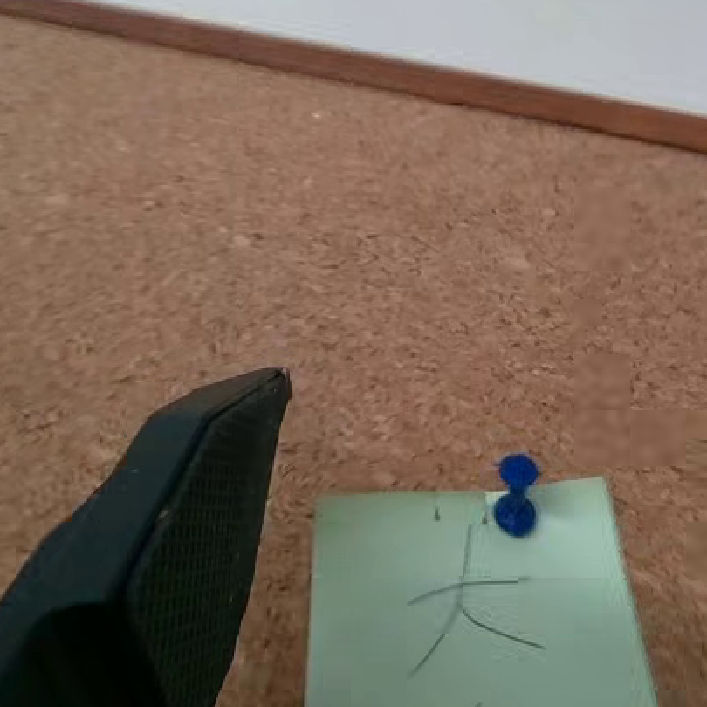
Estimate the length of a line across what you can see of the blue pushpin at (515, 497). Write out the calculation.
True size ≈ 1.3 cm
Opposite edges: (514, 536), (518, 454)
Size in the image = √((518 - 514)² + (536 - 454)²) = 82 px
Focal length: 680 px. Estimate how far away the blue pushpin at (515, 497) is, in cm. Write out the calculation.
Depth = focal length · true size / size in the image = 680 · 1.3 / 82 = 10.8 cm
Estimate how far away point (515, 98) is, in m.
0.204
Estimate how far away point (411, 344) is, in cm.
14.1
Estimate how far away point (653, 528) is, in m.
0.114
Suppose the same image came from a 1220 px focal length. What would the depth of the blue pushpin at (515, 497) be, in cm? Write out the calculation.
Depth = focal length · true size / size in the image = 1220 · 1.3 / 82 = 19.3 cm
